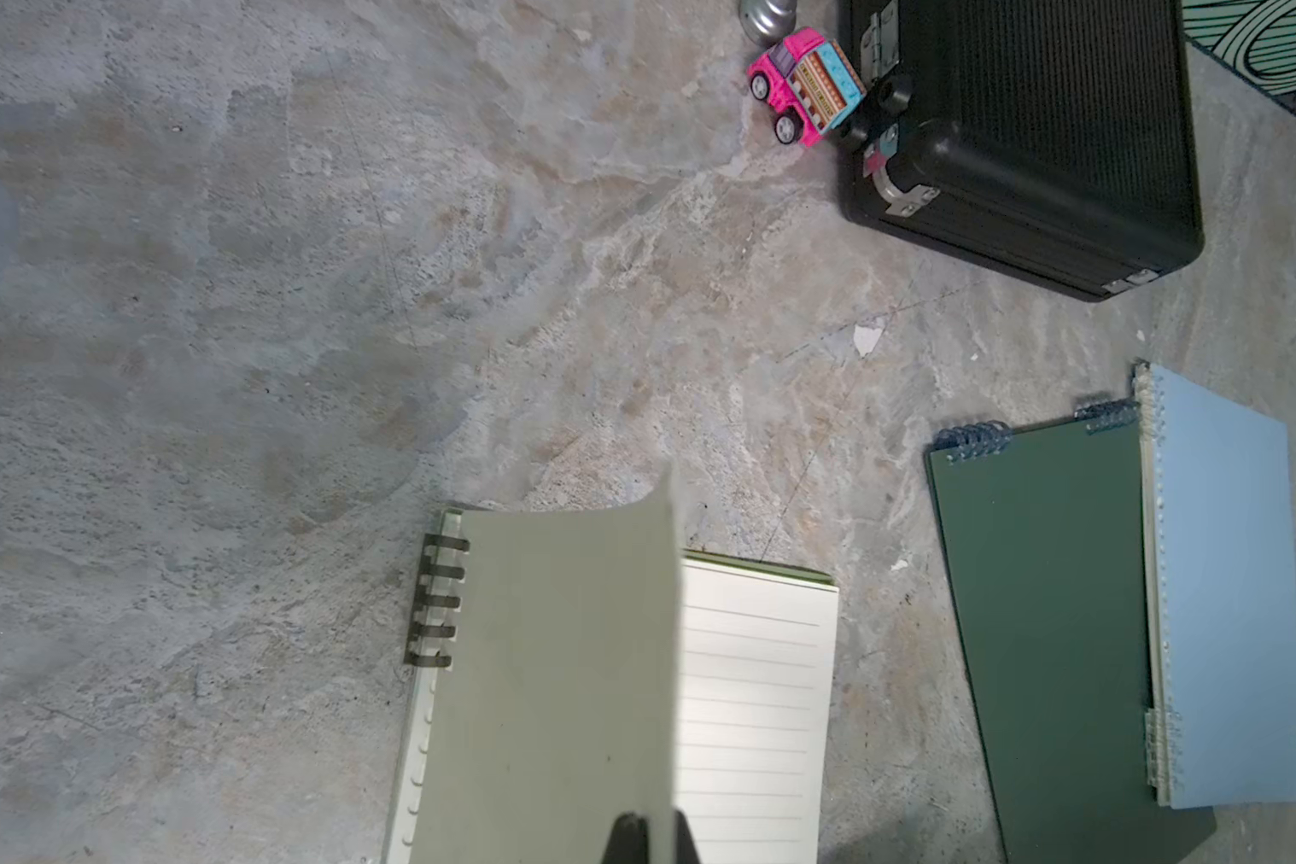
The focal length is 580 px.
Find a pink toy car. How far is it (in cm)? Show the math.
Location: (805, 81)
Endpoints: (769, 48), (834, 125)
Apparent size = √((834 - 769)² + (125 - 48)²) = 101 px
Real size ≈ 4.6 cm
Depth = focal length × real size / apparent size = 580 × 4.6 / 101 = 26.4 cm
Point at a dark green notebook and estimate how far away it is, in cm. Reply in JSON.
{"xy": [1038, 498], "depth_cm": 33.8}
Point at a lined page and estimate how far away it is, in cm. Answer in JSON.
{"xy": [759, 621], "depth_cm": 26.3}
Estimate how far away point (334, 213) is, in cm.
21.3
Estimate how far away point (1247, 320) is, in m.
0.453
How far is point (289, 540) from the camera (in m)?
0.198
